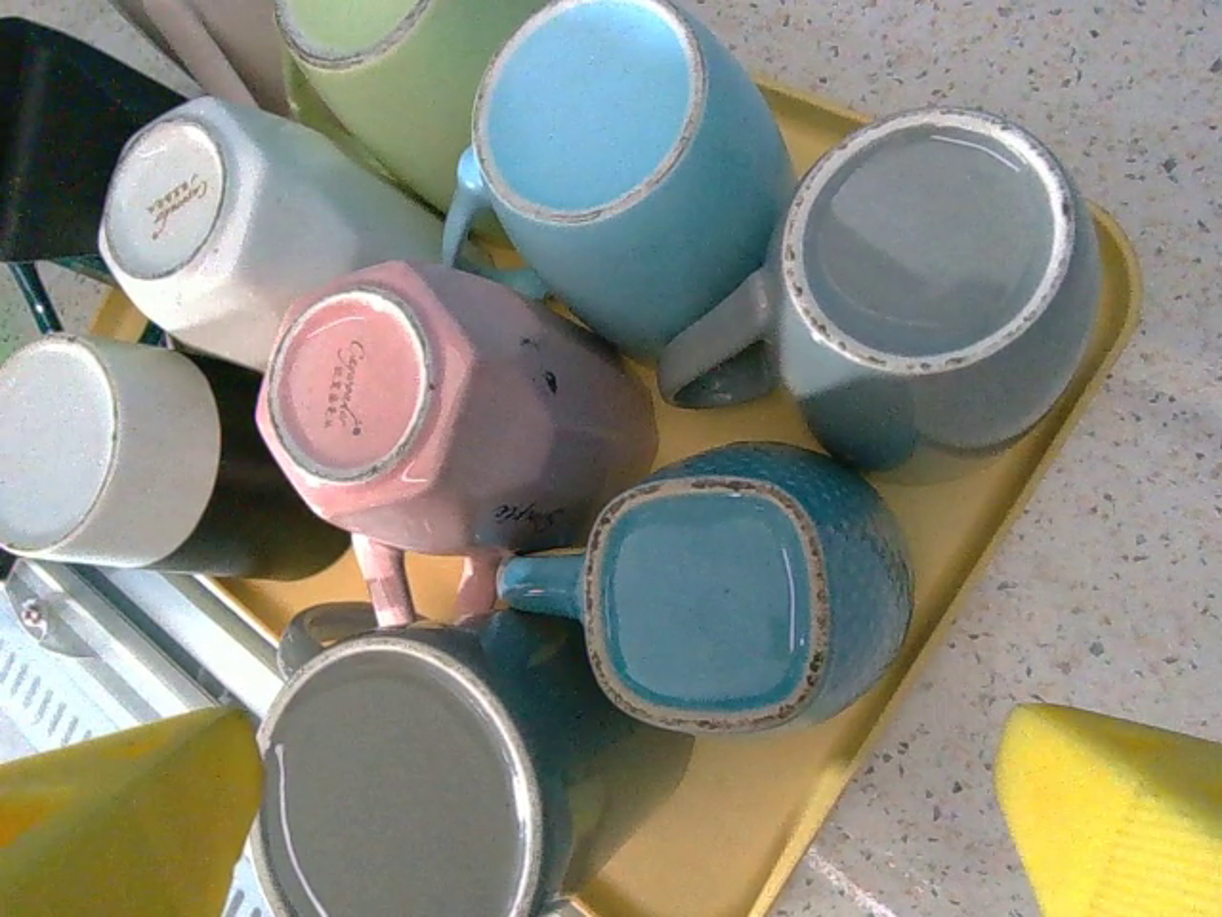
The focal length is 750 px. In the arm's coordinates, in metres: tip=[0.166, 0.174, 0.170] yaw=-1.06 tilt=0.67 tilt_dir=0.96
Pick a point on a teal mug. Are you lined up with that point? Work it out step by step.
Teal mug: pixel (739, 583)
Where the gripper would land, going straight down: (718, 680)
Offset right in the image ≈ 0.005 m
Offset up in the image ≈ 0.018 m
Image right, in the arm's axes = (cos(yaw), sin(yaw)) = (cos(-1.06), sin(-1.06)) = (0.489, -0.872)
Image up, in the arm's axes = (-sin(yaw), cos(yaw)) = (0.872, 0.489)
Move = offset right × image right + offset up × image up = 0.005 × (0.489, -0.872) + 0.018 × (0.872, 0.489) = (0.018, 0.004) m
Target = tip + move = (0.166, 0.174) + (0.018, 0.004) = (0.184, 0.178) m
Distance to move = √(0.018² + 0.004²) = 0.018 m
Lined up (within 0.02 m)? 0.018 < 0.02, so yes
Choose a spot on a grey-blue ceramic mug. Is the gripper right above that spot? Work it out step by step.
Grey-blue ceramic mug: pixel (923, 300)
Where the gripper would land, going straight down: (718, 680)
Offset right in the image ≈ 0.042 m
Offset up in the image ≈ 0.071 m
Image right, in the arm's axes = (cos(yaw), sin(yaw)) = (cos(-1.06), sin(-1.06)) = (0.489, -0.872)
Image up, in the arm's axes = (-sin(yaw), cos(yaw)) = (0.872, 0.489)
Move = offset right × image right + offset up × image up = 0.042 × (0.489, -0.872) + 0.071 × (0.872, 0.489) = (0.082, -0.002) m
Target = tip + move = (0.166, 0.174) + (0.082, -0.002) = (0.248, 0.172) m
Distance to move = √(0.082² + (-0.002)²) = 0.082 m
Lined up (within 0.02 m)? 0.082 ≥ 0.02, so no
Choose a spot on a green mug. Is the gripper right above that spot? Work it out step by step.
Green mug: pixel (396, 67)
Where the gripper would land, going straight down: (718, 680)
Offset right in the image ≈ -0.081 m
Offset up in the image ≈ 0.152 m
Image right, in the arm's axes = (cos(yaw), sin(yaw)) = (cos(-1.06), sin(-1.06)) = (0.489, -0.872)
Image up, in the arm's axes = (-sin(yaw), cos(yaw)) = (0.872, 0.489)
Move = offset right × image right + offset up × image up = -0.081 × (0.489, -0.872) + 0.152 × (0.872, 0.489) = (0.093, 0.145) m
Target = tip + move = (0.166, 0.174) + (0.093, 0.145) = (0.259, 0.319) m
Distance to move = √(0.093² + 0.145²) = 0.172 m
Lined up (within 0.02 m)? 0.172 ≥ 0.02, so no
